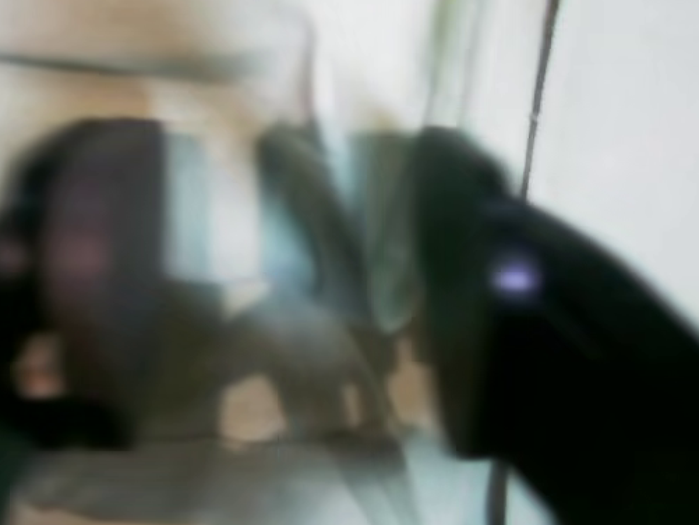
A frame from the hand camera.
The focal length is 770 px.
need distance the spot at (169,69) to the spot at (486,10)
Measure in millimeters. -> Approx. 59 millimeters.
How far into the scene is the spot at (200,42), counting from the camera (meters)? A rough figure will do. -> Approx. 0.14 meters.
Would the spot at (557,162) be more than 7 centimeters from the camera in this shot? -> Yes.
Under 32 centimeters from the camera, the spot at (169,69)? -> Yes.
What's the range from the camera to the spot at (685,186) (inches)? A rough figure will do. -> Approx. 6 inches.
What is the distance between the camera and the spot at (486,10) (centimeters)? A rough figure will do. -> Approx. 14 centimeters.
